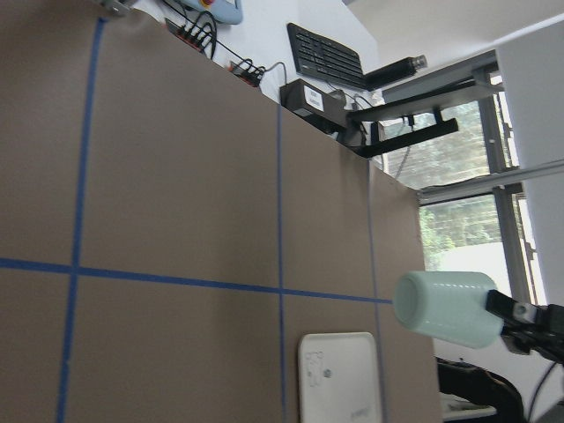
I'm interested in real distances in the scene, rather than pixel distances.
The Euclidean distance from the spot at pixel x=114, y=136 to the spot at pixel x=231, y=411 measures 17.9 inches.
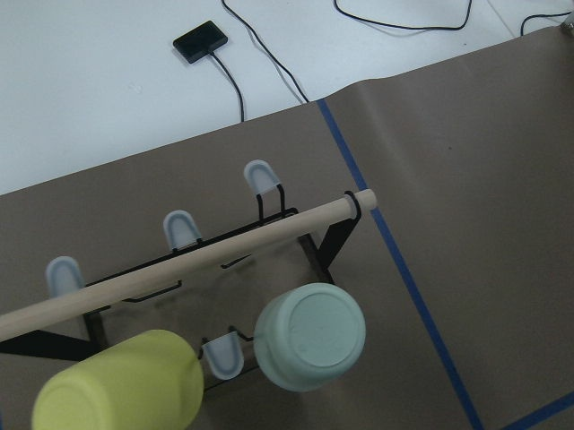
The Euclidean distance from the wooden bar seen at x=180, y=260 to the spot at pixel x=122, y=195 measures 9.0 inches.
